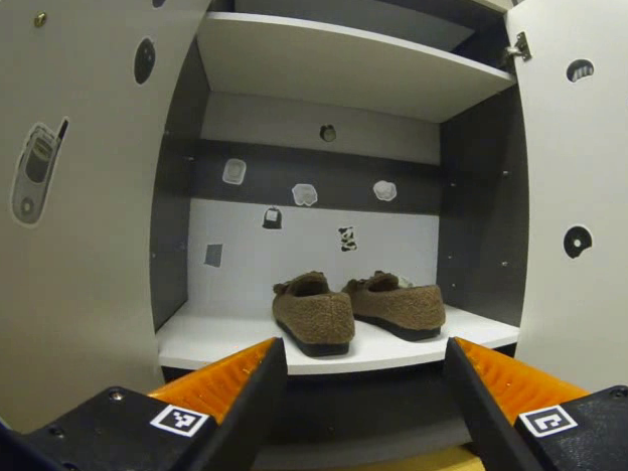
How far back from the lens is pixel (513, 206)?
Answer: approx. 15.9 inches
Distance, pixel (578, 20) to pixel (410, 316)?
Answer: approx. 20.0 inches
Please give distance of pixel (349, 396) from pixel (387, 304).
Answer: approx. 10.5 inches
Of pixel (387, 304) and pixel (317, 268), which sits deeper in the scene?
Answer: pixel (317, 268)
i need the depth for pixel (578, 20)
Answer: approx. 8.6 inches
